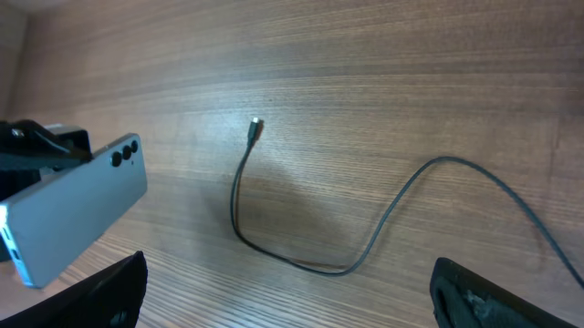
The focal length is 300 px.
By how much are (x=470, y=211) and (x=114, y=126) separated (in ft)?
1.926

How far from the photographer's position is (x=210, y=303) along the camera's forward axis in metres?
0.407

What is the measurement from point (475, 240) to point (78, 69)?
785 millimetres

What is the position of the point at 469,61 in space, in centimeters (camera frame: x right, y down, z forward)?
(19.3, -10.9, 31.3)

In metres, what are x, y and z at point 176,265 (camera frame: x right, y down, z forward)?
(-0.169, 0.154, 0.442)

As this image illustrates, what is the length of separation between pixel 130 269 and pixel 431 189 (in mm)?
299

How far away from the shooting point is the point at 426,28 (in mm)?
337

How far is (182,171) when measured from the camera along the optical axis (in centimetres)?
46.5

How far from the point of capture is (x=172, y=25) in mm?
529

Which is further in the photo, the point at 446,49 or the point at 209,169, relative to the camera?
the point at 209,169

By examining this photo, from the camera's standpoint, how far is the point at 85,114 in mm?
605

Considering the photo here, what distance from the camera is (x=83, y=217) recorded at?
0.242 m

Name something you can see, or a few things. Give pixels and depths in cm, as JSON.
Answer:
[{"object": "charger", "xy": [254, 132], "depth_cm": 41.1}]

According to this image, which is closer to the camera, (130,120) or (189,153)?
(189,153)

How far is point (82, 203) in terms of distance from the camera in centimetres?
23.9

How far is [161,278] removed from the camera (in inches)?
17.80

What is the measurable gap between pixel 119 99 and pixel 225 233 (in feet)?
1.162

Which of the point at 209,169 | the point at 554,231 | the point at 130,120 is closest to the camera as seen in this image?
the point at 554,231
